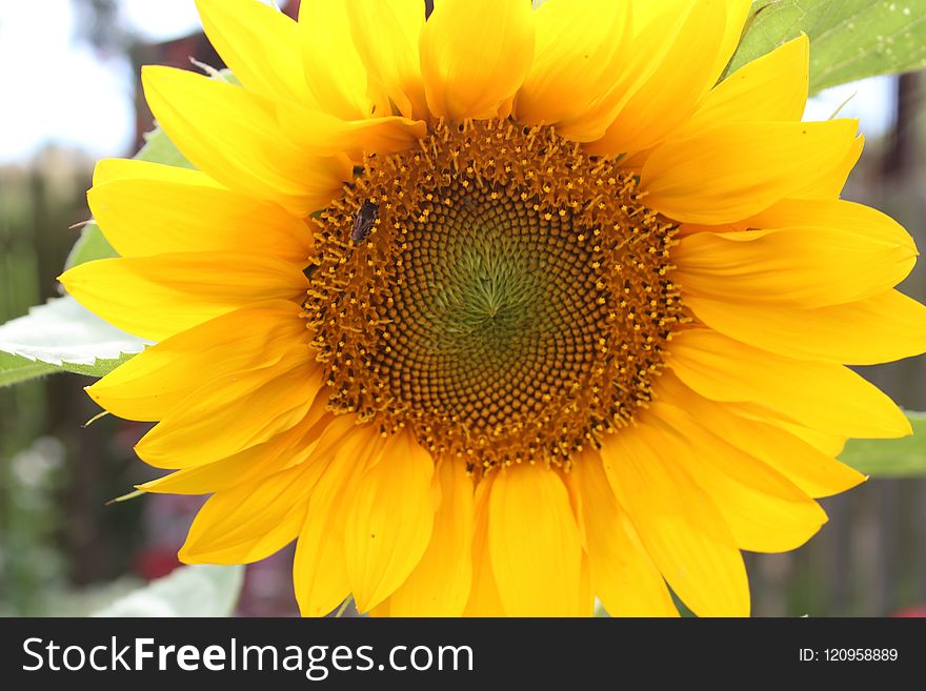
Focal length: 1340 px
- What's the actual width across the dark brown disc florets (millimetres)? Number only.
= 102
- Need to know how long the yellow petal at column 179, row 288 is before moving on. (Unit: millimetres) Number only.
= 62
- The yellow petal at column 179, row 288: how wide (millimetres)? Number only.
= 20
